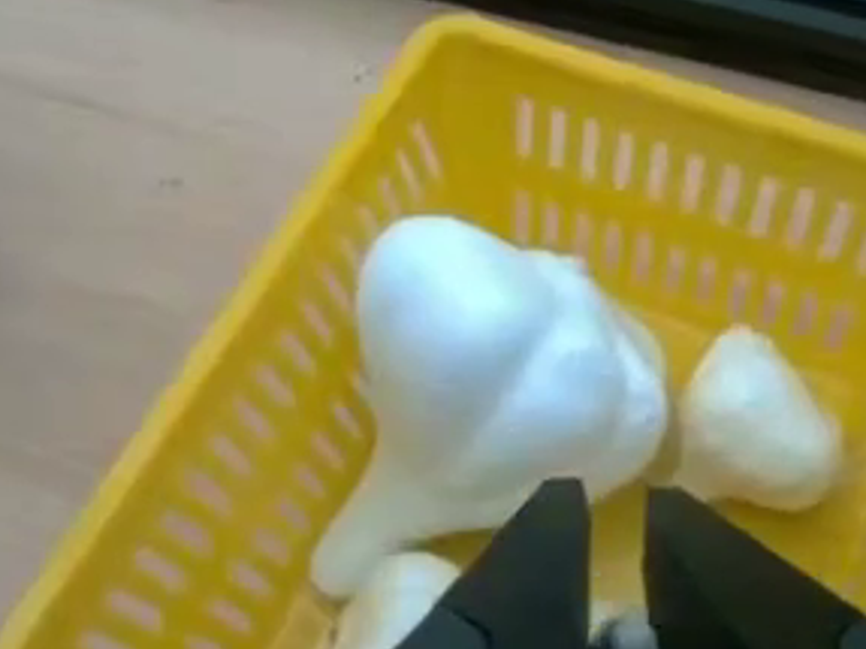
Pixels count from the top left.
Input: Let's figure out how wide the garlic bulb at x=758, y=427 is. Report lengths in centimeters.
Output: 3 cm
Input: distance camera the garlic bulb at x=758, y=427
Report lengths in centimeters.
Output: 17 cm
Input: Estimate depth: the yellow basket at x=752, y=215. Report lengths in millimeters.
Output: 183 mm
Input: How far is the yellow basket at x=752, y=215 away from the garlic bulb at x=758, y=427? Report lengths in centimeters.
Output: 4 cm
